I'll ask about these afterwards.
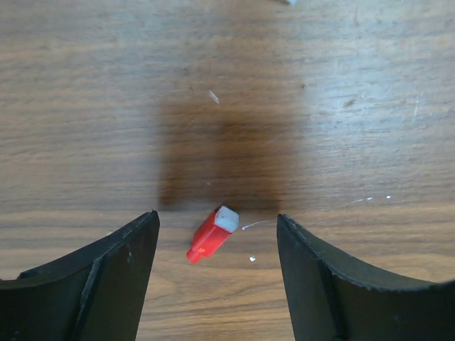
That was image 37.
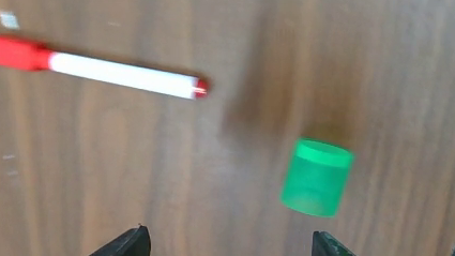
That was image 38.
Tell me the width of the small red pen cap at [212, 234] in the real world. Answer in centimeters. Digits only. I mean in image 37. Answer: 1.6
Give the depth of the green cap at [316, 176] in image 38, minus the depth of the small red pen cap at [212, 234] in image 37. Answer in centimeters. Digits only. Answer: 3.2
